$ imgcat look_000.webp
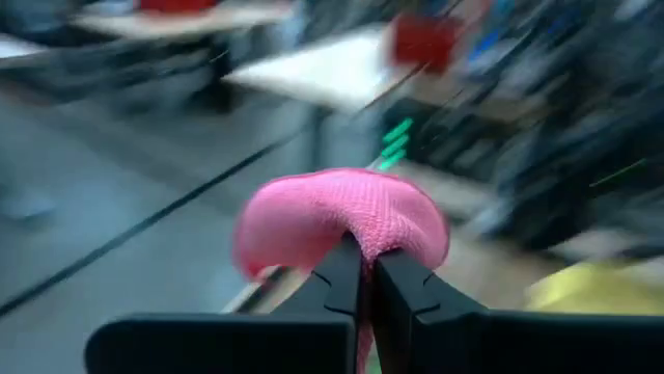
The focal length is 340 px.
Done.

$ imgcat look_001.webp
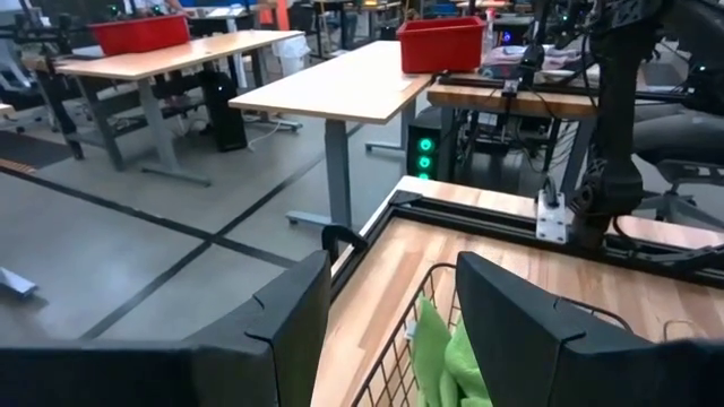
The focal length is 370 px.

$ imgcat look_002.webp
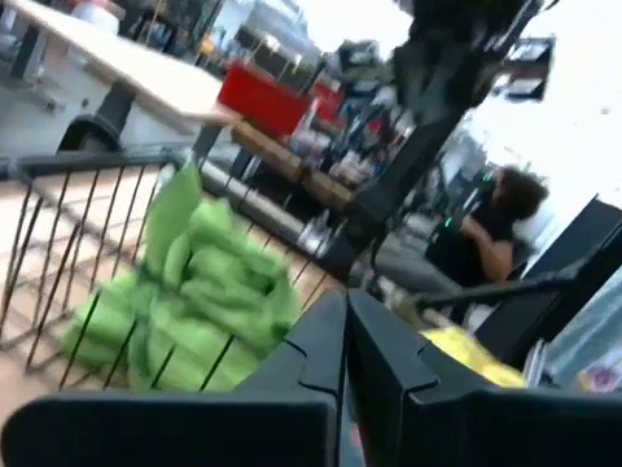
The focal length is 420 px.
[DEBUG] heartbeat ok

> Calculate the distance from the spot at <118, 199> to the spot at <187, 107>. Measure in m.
1.06
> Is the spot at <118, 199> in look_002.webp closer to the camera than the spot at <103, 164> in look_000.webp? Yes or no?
Yes
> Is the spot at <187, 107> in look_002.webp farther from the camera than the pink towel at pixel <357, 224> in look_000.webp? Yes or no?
Yes
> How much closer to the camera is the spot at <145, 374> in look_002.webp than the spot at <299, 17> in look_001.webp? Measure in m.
4.88
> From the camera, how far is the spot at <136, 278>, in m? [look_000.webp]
1.64
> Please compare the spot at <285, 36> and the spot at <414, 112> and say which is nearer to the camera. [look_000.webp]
spot at <414, 112>
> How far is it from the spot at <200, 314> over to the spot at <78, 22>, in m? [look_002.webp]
1.89
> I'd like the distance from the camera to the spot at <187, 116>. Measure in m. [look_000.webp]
3.24
